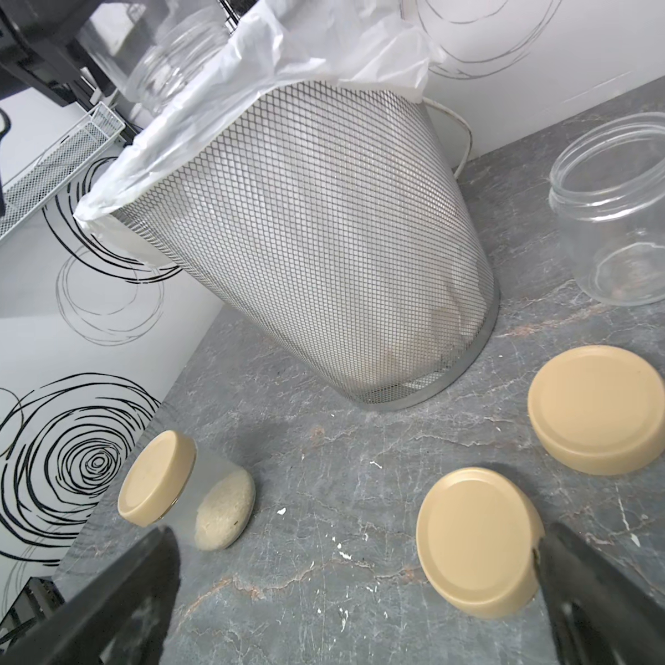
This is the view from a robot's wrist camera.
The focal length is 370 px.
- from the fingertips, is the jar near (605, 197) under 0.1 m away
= No
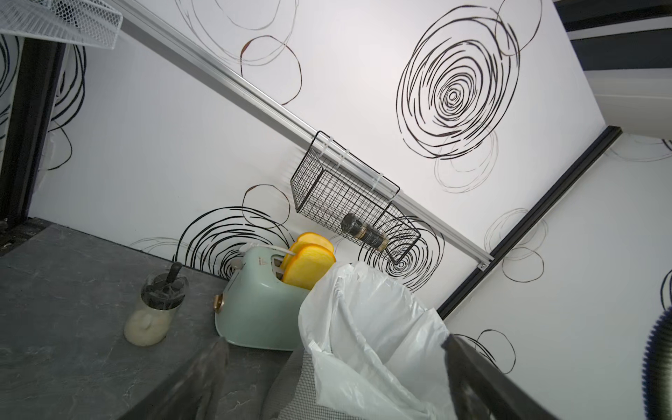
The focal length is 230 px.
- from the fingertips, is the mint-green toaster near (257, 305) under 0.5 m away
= Yes
